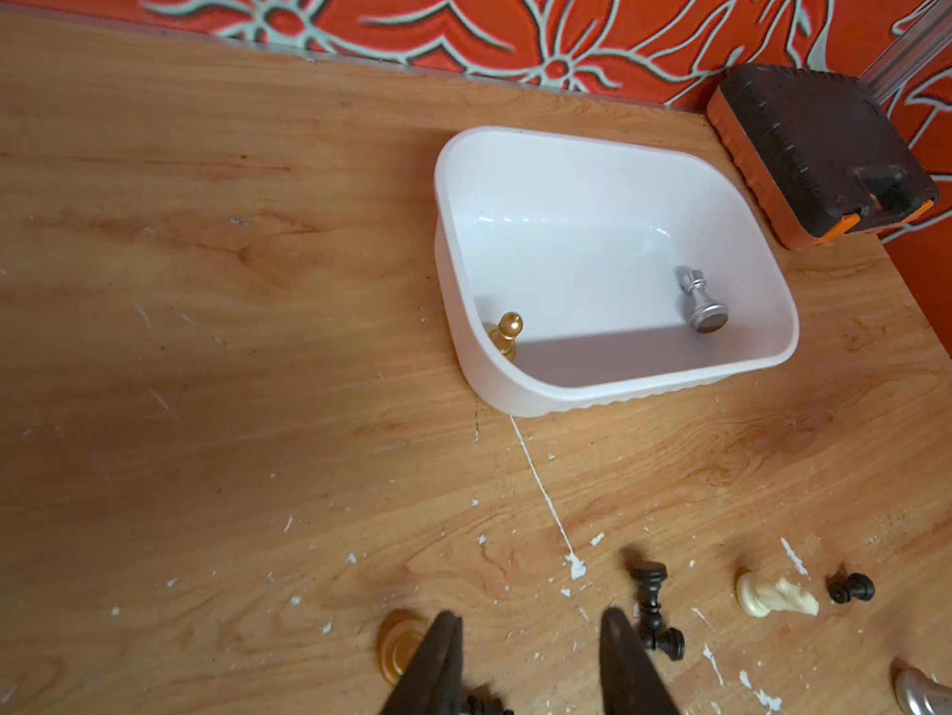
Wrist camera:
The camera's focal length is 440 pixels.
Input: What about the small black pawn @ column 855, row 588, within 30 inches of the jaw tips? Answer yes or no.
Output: Yes.
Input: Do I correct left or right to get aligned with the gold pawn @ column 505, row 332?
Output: Left, I think.
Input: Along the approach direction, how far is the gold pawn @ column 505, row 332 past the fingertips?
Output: 17.0 centimeters.
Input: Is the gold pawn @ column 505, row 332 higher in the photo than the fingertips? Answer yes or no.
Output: Yes.
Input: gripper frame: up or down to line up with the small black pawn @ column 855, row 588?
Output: It's down in the gripper's frame.
